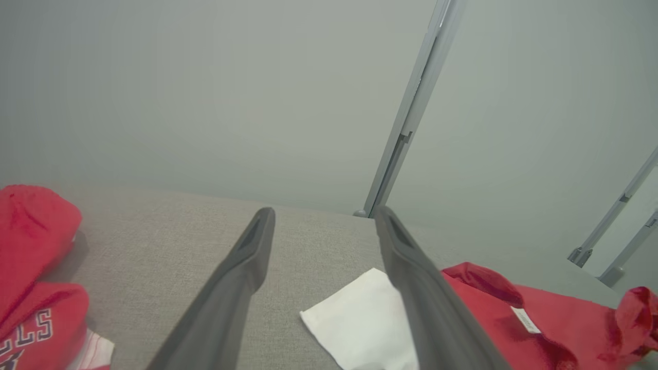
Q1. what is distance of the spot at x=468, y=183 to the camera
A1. Depth: 31.6 inches.

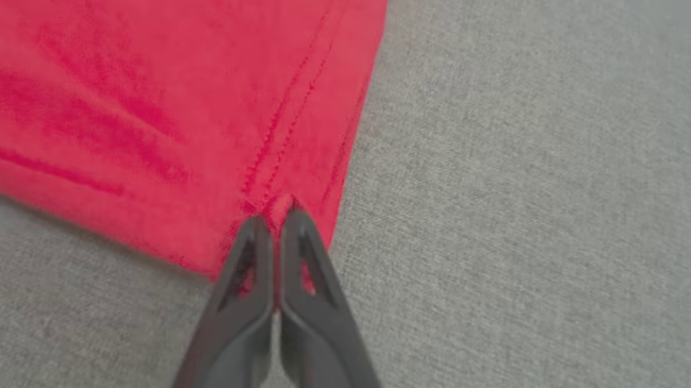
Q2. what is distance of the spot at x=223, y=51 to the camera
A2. Depth: 5.6 inches.

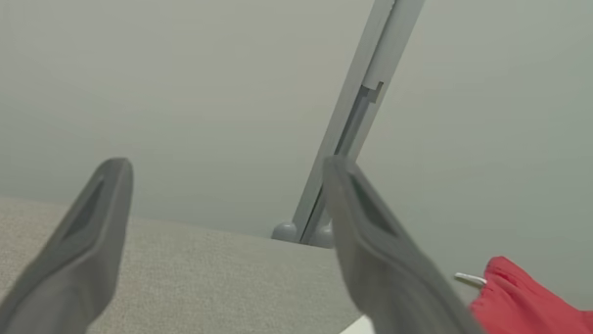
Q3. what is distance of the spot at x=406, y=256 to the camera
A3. Depth: 3.2 inches.

